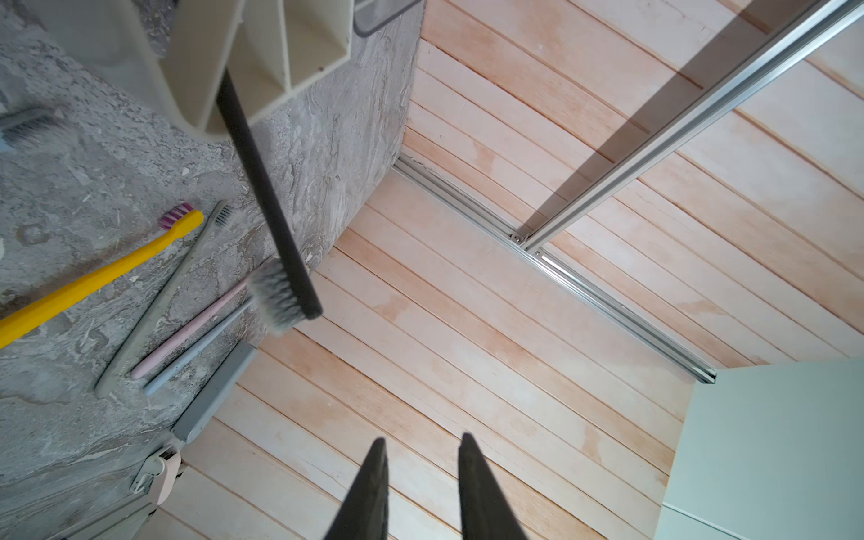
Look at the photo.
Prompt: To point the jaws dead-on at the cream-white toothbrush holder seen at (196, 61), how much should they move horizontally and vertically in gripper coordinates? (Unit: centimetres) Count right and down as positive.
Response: (-5.5, -9.8)

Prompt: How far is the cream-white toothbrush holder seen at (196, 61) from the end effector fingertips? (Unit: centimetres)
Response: 11.5

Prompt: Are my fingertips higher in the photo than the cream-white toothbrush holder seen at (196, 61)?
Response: no

